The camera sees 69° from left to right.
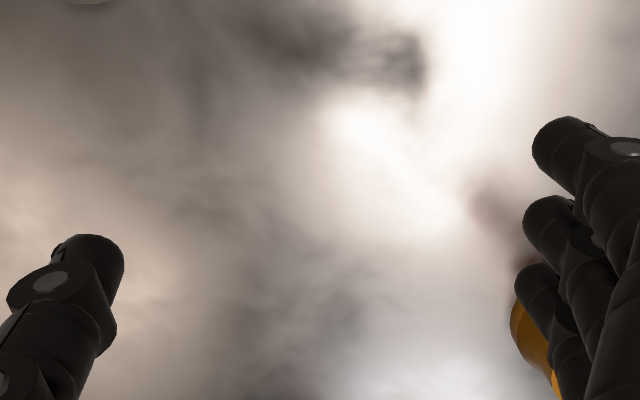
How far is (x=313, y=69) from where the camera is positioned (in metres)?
0.192

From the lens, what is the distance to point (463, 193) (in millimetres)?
220

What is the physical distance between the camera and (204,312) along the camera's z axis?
0.827ft

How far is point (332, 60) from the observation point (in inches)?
7.50

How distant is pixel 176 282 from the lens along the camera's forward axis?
242mm

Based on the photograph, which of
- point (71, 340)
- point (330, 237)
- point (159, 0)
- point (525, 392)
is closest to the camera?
point (71, 340)

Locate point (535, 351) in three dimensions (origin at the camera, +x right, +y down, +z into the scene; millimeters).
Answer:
(110, 78, 238)

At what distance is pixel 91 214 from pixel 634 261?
0.219 m

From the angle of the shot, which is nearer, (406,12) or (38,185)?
(406,12)

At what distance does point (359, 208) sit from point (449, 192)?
0.043 metres

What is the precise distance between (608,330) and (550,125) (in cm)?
7.1

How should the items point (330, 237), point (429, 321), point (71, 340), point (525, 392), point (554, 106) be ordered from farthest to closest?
point (525, 392) > point (429, 321) > point (330, 237) > point (554, 106) > point (71, 340)

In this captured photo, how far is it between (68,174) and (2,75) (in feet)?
0.157

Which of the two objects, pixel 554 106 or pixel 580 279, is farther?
pixel 554 106

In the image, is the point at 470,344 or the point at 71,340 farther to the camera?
the point at 470,344

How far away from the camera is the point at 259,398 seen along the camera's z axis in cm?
28.4

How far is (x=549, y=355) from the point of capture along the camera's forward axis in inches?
4.94

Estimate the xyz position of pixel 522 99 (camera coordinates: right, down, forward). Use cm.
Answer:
(8.7, -4.3, 19.9)

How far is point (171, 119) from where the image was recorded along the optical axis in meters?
0.201

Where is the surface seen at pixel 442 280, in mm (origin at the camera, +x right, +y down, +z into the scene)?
(64, 42, 244)

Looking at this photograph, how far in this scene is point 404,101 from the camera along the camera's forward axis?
199 millimetres

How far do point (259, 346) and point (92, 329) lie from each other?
6.58 inches
